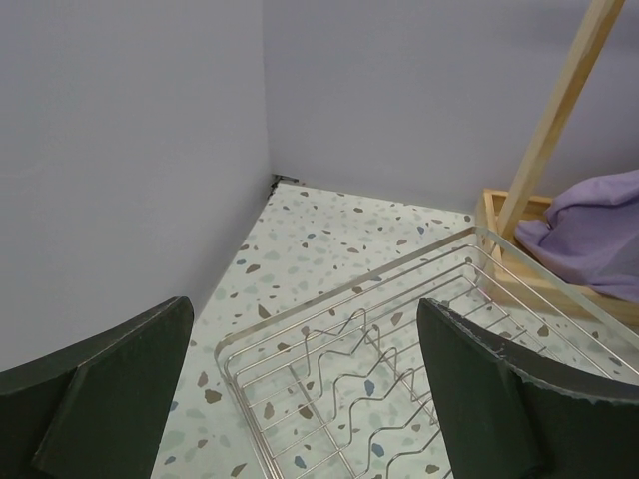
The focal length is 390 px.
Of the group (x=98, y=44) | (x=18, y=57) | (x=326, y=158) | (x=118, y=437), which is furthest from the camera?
(x=326, y=158)

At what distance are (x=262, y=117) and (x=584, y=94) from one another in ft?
1.777

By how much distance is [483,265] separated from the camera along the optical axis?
620 millimetres

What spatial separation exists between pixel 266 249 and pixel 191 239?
13.9 cm

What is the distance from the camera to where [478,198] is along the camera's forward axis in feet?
2.468

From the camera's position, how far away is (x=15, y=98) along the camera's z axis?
275 mm

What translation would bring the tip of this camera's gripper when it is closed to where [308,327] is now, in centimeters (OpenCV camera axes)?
(-1.7, 9.5, 39.7)

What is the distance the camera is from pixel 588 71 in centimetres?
43.7

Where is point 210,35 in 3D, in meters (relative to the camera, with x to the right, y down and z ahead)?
(-0.150, -0.268, 0.499)

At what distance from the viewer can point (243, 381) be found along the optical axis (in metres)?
0.482

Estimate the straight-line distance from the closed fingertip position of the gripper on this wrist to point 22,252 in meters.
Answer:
0.280

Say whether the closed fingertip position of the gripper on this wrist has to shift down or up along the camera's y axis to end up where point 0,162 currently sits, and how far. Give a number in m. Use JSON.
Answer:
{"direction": "up", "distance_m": 0.082}

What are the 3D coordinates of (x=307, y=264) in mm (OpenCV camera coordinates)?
(-31, 36, 637)

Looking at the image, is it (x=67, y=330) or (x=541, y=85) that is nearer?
(x=67, y=330)

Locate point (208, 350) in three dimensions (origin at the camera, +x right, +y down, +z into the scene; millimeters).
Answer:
(-156, 143, 513)

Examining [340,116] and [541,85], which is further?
[340,116]

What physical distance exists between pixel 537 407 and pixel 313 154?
2.461ft

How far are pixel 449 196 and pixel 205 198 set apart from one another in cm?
46.6

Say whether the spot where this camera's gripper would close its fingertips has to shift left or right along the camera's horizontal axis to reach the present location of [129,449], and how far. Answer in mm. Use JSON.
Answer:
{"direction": "left", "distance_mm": 43}

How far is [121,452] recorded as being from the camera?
9.6 cm

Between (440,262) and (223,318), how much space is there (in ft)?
1.176

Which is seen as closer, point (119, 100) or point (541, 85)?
point (119, 100)

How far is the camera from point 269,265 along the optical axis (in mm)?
633

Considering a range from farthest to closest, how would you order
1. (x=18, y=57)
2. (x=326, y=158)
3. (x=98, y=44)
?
(x=326, y=158)
(x=98, y=44)
(x=18, y=57)

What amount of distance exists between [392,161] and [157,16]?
0.472 metres

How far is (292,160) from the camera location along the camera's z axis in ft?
2.650

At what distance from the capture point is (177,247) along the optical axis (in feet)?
1.723
